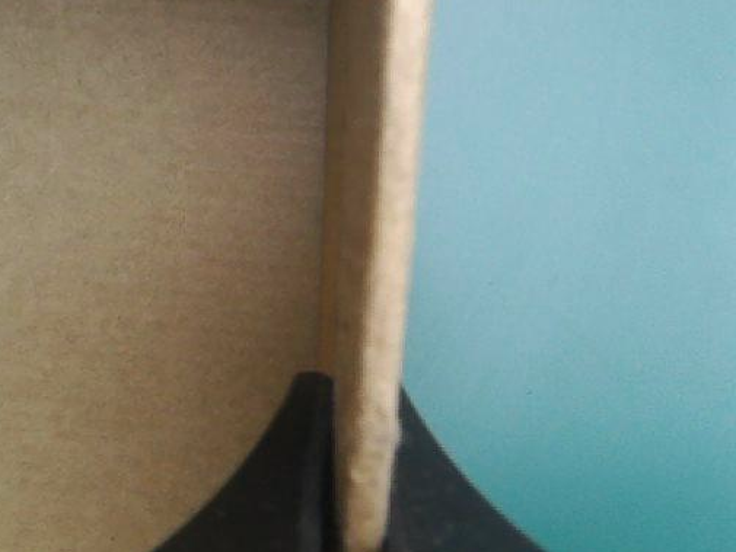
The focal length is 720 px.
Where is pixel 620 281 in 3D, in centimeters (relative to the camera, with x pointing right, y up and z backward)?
(7.9, -0.2, -23.3)

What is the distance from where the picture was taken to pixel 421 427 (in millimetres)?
101

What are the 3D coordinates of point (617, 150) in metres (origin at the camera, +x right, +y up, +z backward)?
(0.078, 0.040, -0.229)

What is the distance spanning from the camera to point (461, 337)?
22.5 centimetres

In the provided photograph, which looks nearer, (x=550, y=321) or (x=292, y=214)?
(x=292, y=214)

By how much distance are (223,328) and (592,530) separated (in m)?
0.141

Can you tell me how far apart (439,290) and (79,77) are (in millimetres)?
119

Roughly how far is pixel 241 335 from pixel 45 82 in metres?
0.074

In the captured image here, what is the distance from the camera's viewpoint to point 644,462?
24.0 cm

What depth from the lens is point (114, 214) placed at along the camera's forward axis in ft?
0.545

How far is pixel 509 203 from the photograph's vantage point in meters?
0.224

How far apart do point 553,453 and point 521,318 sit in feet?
0.145

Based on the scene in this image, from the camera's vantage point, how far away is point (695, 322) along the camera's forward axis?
9.39 inches

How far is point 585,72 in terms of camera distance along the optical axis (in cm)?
22.5

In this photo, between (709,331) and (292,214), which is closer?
(292,214)

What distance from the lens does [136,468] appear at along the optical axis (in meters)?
0.177

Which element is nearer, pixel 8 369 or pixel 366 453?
pixel 366 453
